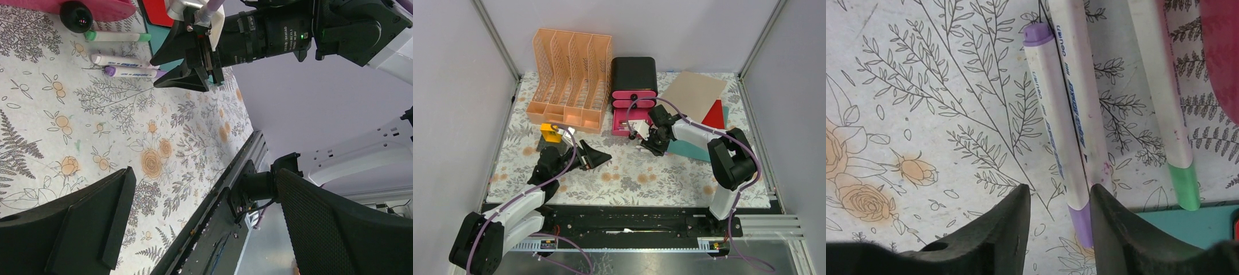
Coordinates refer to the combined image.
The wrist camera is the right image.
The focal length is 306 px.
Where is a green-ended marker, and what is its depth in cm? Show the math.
Location: (1164, 107)
Endpoints: (1151, 97), (1177, 91)
Apparent span = √((1177 - 1151)² + (97 - 91)²) = 27 px
Actual span ≈ 1.2 cm
Depth = focal length · actual span / apparent span = 306 · 1.2 / 27 = 13.6 cm
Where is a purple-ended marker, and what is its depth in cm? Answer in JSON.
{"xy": [1057, 121], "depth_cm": 13.9}
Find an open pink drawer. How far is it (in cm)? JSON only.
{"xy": [1238, 58], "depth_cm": 10.1}
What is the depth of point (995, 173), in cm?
16.1
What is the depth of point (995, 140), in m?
0.152
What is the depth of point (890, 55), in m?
0.130
